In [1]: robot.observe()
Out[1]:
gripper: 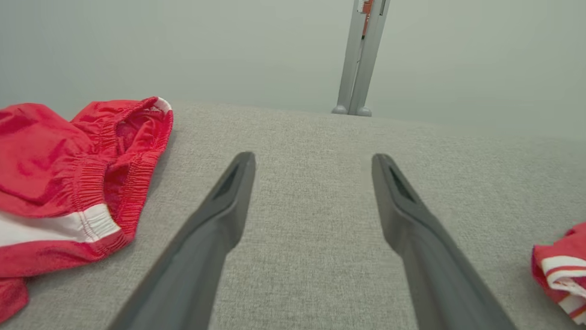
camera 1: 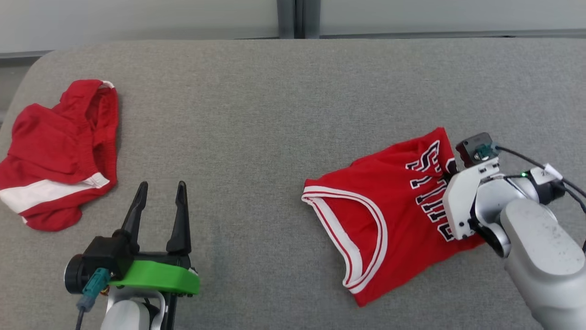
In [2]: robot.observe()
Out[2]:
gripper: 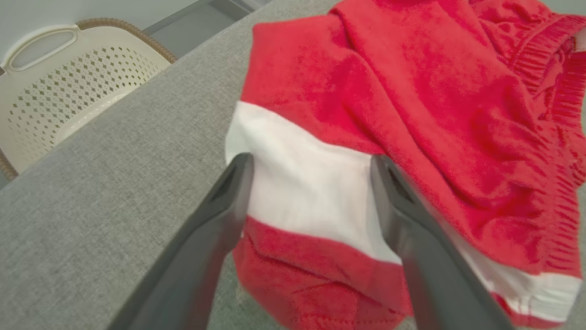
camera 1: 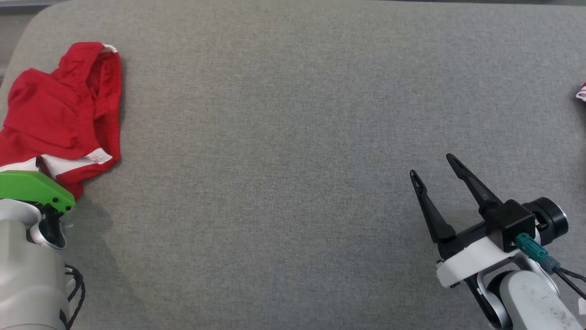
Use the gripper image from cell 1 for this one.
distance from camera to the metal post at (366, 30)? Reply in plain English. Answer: It's about 25.3 inches away.
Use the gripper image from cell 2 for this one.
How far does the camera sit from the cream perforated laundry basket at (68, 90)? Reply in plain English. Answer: Looks like 19.6 inches.
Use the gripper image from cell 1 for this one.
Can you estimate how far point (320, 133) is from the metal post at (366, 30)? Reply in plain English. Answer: Straight line: 16.0 inches.
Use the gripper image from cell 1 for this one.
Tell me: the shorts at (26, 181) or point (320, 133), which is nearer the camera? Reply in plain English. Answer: The shorts at (26, 181) is closest.
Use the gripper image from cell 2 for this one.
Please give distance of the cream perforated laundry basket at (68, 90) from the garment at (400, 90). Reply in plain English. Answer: The distance is about 22.9 inches.
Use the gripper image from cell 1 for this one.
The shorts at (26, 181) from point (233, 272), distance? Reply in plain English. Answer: approx 6.3 inches
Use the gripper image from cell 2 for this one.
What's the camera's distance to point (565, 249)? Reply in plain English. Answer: Roughly 3.8 inches.
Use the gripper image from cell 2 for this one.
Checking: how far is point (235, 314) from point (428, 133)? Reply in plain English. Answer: It's about 4.3 inches.
